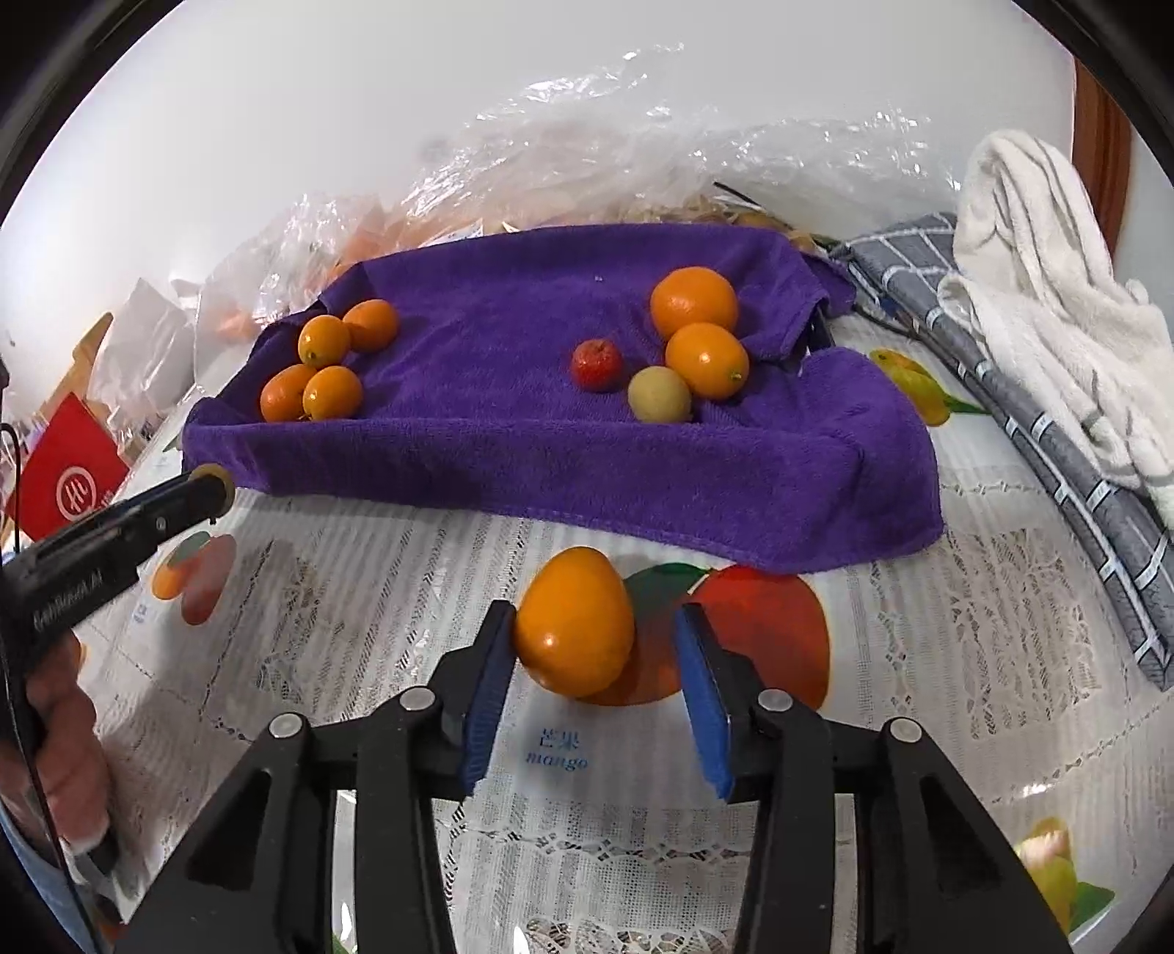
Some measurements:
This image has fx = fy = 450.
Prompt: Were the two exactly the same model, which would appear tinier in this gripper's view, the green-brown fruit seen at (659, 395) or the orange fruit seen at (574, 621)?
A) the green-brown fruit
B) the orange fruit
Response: A) the green-brown fruit

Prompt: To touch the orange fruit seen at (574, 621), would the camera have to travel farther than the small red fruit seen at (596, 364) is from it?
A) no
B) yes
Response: A) no

